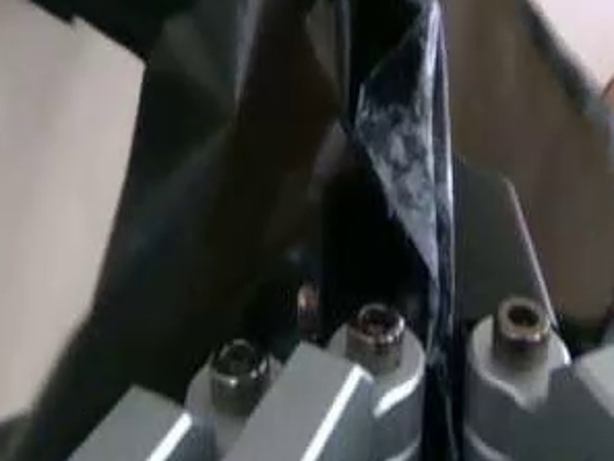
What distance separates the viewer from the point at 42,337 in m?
0.560

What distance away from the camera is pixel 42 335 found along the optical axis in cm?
56.0

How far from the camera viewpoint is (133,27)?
348 mm

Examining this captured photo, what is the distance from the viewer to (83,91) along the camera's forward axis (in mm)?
430

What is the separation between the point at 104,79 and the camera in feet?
1.425

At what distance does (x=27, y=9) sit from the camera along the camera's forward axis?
364 millimetres

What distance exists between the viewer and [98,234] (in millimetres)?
532

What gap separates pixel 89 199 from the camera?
498 mm
